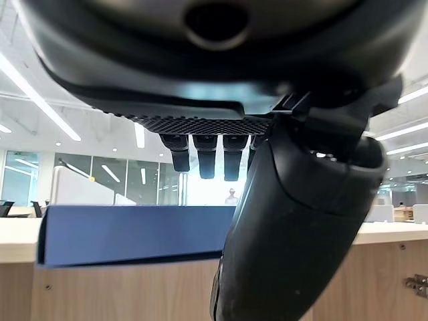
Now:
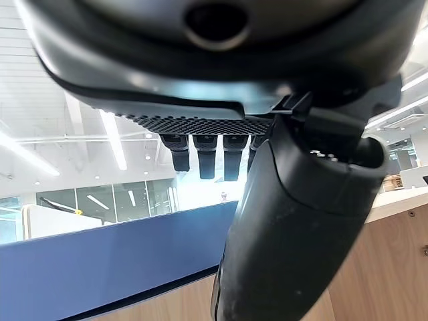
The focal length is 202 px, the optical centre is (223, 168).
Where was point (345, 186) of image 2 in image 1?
on the gripper
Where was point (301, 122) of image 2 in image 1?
on the gripper
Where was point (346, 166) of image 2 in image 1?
on the gripper
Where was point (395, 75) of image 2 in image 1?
on the gripper
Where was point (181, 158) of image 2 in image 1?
on the gripper
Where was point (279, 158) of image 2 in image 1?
on the gripper
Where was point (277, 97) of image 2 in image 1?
on the gripper
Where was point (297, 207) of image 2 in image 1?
on the gripper
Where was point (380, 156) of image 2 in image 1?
on the gripper
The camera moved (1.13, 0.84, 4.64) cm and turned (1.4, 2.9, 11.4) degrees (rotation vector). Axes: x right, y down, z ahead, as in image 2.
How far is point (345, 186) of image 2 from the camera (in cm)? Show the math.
In image 1: it moves with the camera, so can't triangulate
Estimated depth: about 5.3 cm
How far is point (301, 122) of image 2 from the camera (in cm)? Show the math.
In image 1: it moves with the camera, so can't triangulate
Estimated depth: about 5.9 cm
